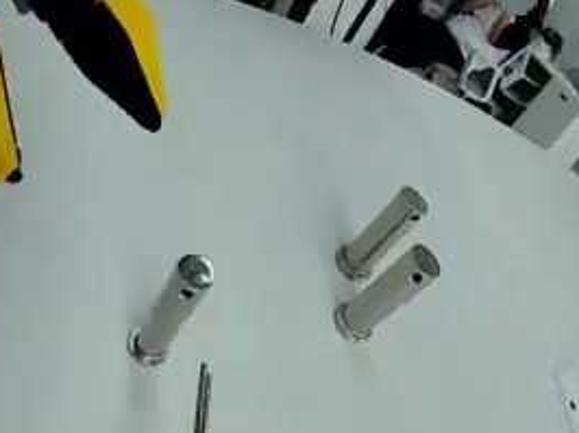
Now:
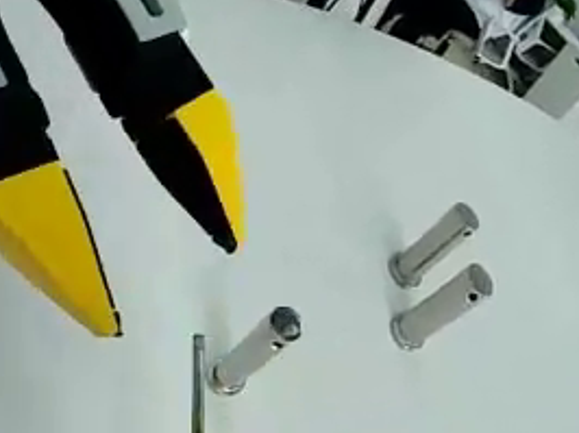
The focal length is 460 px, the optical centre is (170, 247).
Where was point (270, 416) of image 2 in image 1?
[195, 393]
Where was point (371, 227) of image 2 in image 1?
[319, 219]
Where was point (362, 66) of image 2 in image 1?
[326, 73]
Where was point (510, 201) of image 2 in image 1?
[475, 209]
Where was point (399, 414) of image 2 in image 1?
[341, 405]
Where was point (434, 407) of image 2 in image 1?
[381, 402]
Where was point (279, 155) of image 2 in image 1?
[228, 145]
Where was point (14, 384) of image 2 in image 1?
out of view
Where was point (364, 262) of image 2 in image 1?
[310, 251]
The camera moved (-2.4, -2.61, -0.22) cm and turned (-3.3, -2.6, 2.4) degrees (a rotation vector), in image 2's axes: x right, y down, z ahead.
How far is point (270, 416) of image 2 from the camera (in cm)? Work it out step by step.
Match in image 1: (195, 393)
Lens distortion: too large to triangulate
Depth by eye ≈ 19.7 cm
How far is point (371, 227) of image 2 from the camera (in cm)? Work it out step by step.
Match in image 1: (319, 219)
Lens distortion: too large to triangulate
Depth by eye ≈ 28.4 cm
